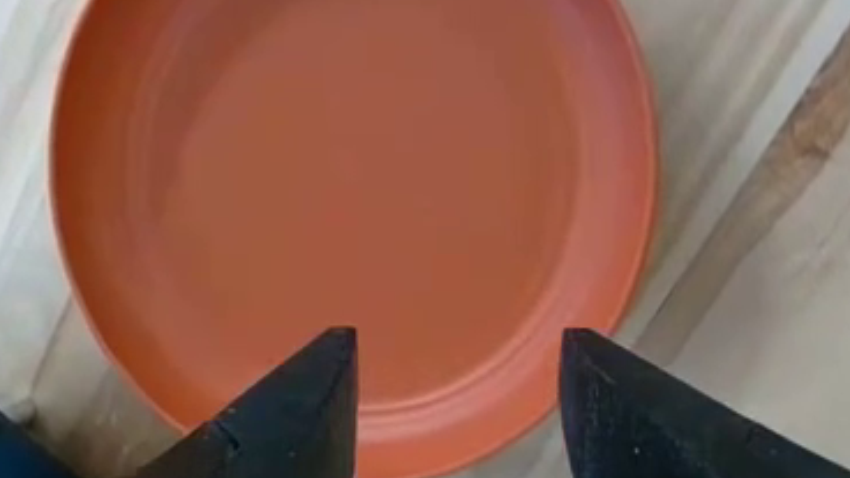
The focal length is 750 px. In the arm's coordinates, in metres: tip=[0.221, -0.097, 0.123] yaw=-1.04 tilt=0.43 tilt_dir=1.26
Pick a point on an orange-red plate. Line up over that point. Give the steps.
Orange-red plate: at (347, 146)
Where the gripper would land: (555, 281)
Offset right in the image ≈ -0.069 m
Offset up in the image ≈ 0.044 m
Image right, in the arm's axes = (cos(yaw), sin(yaw)) = (cos(-1.04), sin(-1.04)) = (0.506, -0.862)
Image up, in the arm's axes = (-sin(yaw), cos(yaw)) = (0.862, 0.506)
Move = offset right × image right + offset up × image up = -0.069 × (0.506, -0.862) + 0.044 × (0.862, 0.506) = (0.003, 0.082) m
Target = tip + move = (0.221, -0.097) + (0.003, 0.082) = (0.224, -0.015) m
Length of the move = √(0.003² + 0.082²) = 0.082 m
Lined up before the move (within 0.02 m)? 0.082 ≥ 0.02, so no
